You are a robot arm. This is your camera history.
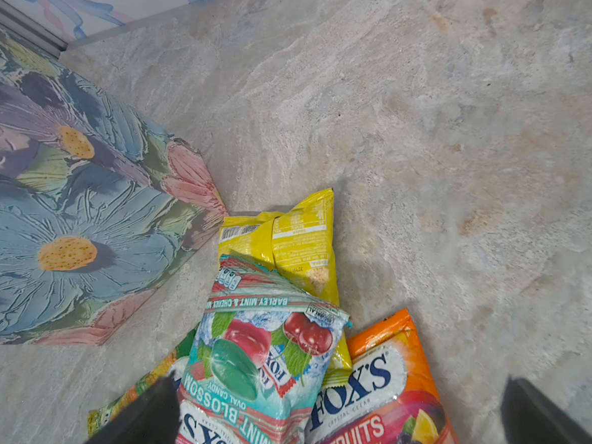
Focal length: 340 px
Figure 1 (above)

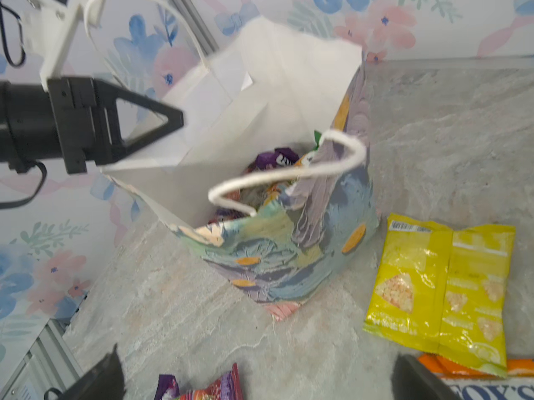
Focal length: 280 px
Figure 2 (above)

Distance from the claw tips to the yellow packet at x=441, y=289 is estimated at 293 mm.
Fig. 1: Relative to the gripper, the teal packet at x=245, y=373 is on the left.
